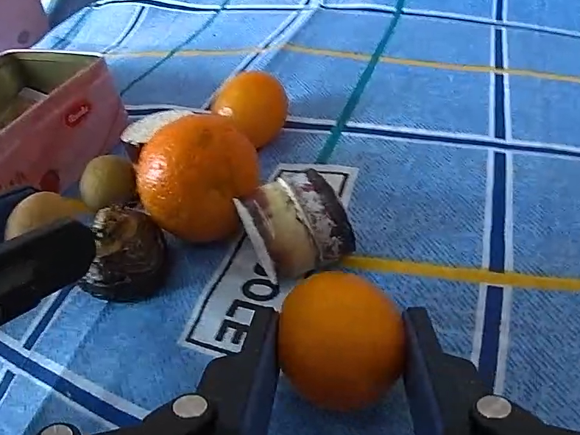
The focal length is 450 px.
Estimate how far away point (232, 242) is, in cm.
16.8
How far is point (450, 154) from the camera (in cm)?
19.8
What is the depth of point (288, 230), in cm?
13.7
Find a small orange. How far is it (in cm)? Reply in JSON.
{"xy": [341, 335], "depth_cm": 10.4}
